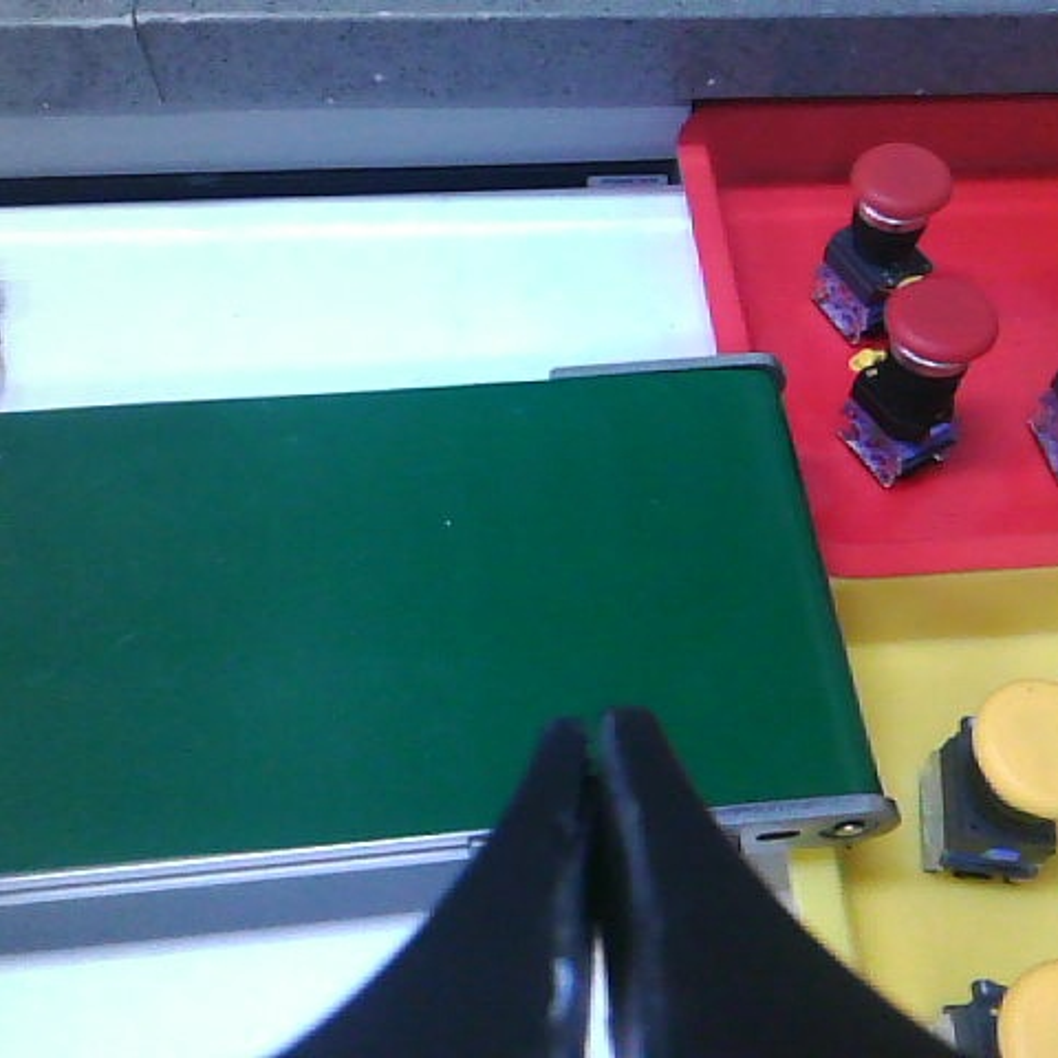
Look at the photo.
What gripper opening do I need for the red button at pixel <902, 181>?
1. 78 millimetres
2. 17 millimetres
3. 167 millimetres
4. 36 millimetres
4

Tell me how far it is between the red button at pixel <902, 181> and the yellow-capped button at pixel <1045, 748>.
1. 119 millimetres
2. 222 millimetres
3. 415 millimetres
2

